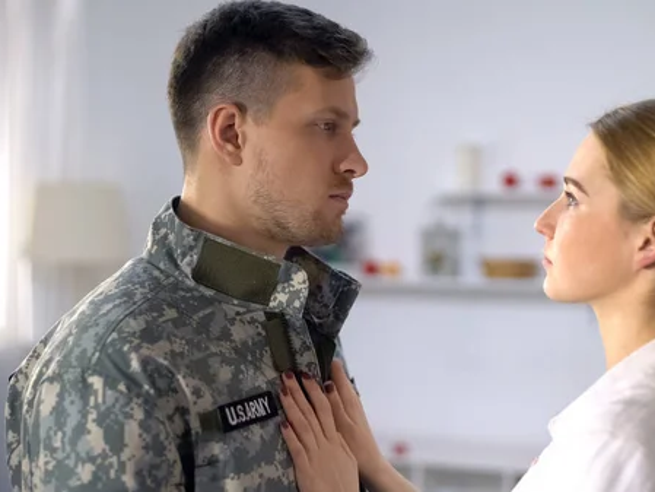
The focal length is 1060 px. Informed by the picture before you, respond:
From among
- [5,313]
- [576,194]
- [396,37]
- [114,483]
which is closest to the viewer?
[114,483]

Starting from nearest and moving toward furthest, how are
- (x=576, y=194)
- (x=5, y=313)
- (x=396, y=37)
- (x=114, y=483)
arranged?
1. (x=114, y=483)
2. (x=576, y=194)
3. (x=5, y=313)
4. (x=396, y=37)

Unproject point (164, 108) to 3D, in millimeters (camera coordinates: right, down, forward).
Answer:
(-798, -670, 5191)

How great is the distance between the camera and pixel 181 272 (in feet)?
4.82

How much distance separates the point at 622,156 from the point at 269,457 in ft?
2.06

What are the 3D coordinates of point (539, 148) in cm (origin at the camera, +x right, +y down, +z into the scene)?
(95, -44, 472)

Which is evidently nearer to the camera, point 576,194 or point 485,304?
point 576,194

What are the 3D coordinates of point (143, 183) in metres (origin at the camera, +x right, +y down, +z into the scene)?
(-0.90, -0.31, 5.22)

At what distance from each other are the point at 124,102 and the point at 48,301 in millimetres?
1241

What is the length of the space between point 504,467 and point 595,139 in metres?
3.09

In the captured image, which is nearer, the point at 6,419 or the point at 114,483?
the point at 114,483

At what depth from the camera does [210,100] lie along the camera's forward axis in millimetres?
1588

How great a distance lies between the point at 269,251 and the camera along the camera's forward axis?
162 cm

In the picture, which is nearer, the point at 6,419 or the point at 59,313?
the point at 6,419

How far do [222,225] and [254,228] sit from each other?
5cm

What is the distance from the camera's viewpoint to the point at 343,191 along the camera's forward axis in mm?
1609

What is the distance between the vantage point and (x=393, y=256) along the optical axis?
16.3 ft

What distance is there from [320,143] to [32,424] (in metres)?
0.57

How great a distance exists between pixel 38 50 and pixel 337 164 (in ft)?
10.3

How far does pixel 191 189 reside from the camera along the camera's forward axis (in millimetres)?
1598

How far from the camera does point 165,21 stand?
520cm

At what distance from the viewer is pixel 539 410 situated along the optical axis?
15.6 ft

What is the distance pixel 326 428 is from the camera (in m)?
1.52
